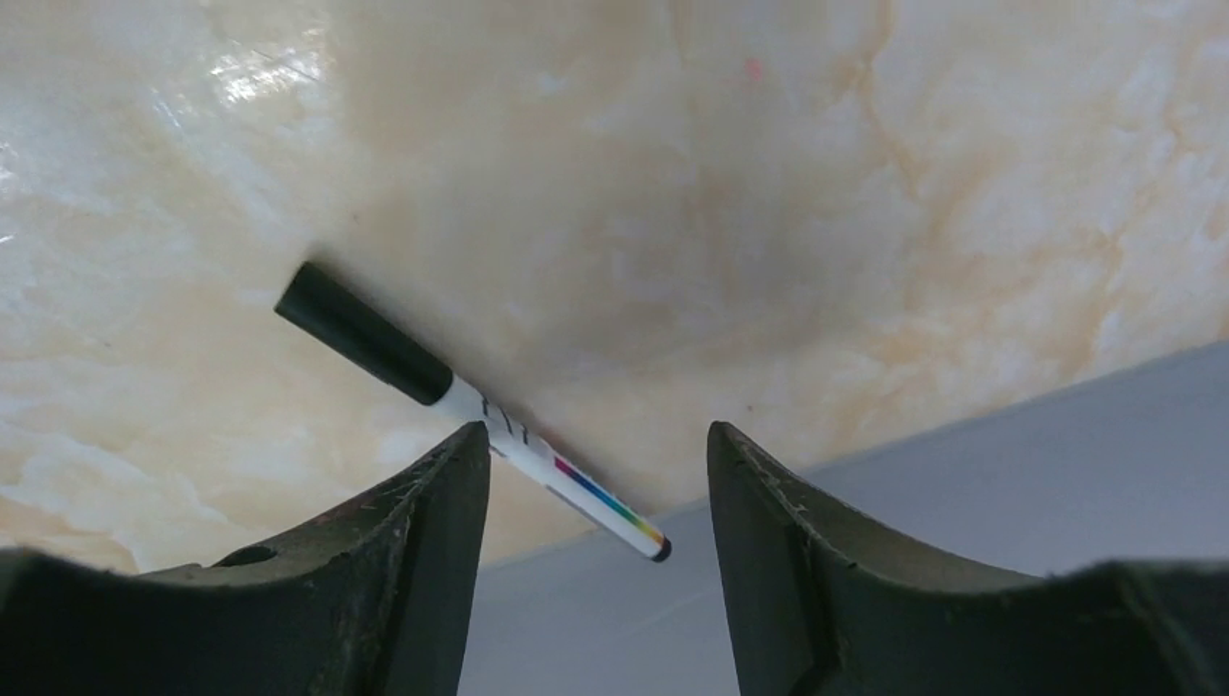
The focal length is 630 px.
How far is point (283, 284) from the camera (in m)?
0.135
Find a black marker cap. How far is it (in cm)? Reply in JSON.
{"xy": [322, 308], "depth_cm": 13.3}
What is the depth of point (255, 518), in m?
0.179
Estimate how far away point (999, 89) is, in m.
0.134
